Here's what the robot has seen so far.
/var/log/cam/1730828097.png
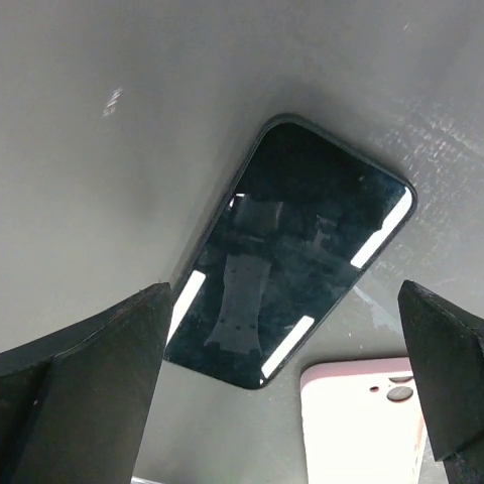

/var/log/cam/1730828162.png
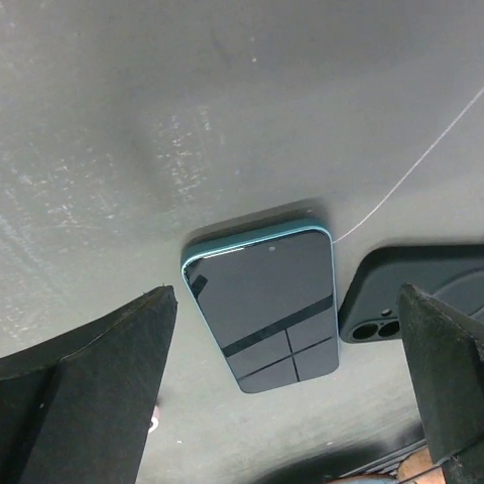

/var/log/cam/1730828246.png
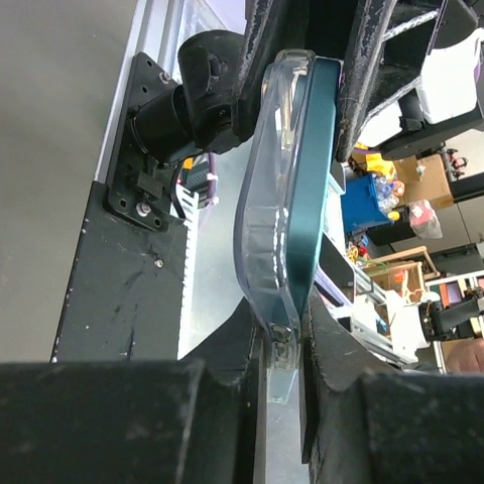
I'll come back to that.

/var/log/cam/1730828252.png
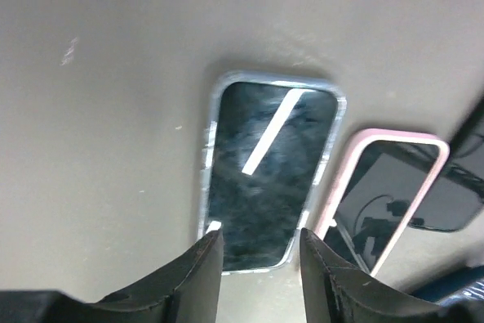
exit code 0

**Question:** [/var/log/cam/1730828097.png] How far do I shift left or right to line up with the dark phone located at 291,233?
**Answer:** 3 mm right

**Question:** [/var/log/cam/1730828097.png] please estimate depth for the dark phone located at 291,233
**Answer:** approximately 173 mm

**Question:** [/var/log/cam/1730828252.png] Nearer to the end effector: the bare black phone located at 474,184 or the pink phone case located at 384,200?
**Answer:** the pink phone case

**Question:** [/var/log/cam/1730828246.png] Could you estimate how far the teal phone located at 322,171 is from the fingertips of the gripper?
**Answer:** approximately 76 mm

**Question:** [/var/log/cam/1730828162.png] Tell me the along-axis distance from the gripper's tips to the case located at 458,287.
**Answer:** approximately 51 mm

